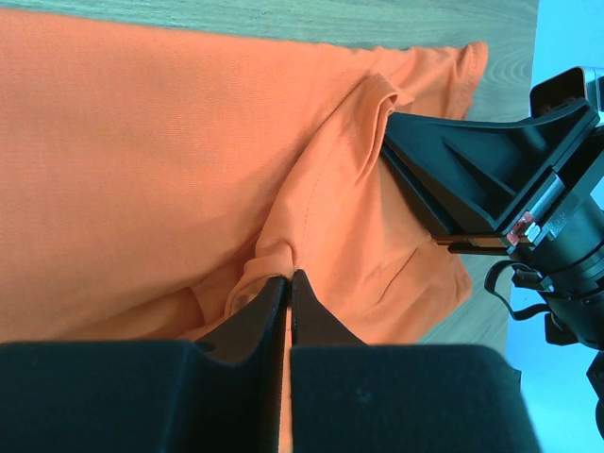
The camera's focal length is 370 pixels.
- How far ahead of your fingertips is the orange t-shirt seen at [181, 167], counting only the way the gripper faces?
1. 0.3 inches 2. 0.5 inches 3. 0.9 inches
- 3.
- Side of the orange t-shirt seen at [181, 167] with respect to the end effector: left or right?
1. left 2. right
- 1.
